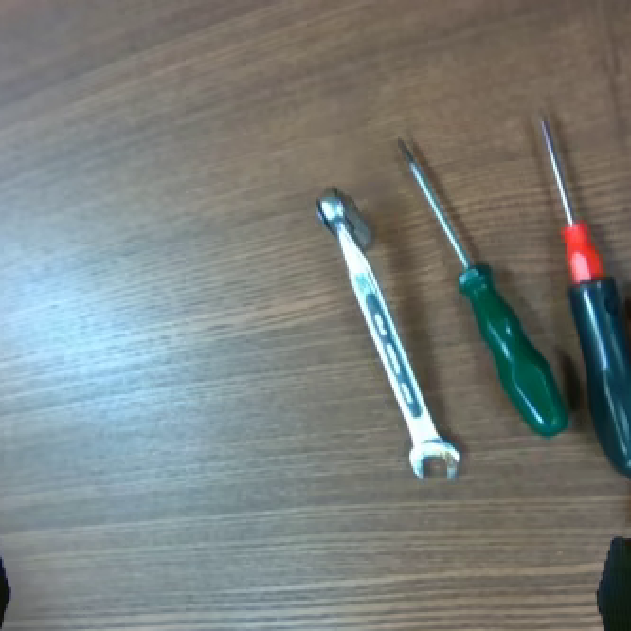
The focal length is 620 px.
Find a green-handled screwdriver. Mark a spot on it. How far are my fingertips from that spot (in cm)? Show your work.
Where the fingertips would meet: at (300, 564), depth ≈ 9.5 cm
Green-handled screwdriver: at (523, 370), depth ≈ 23.8 cm
Ahead = object depth − fingertip depth = 23.8 − 9.5 = 14.3 cm
Right of the fingertips ≈ 8.6 cm
Down from the fingertips ≈ -2.3 cm
Straight-line distance = √(ahead² + right² + down²) = √(14.3² + 8.6² + (-2.3)²) = 16.8 cm
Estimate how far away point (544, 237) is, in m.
0.252
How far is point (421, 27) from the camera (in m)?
0.268
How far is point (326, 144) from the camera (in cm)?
28.1
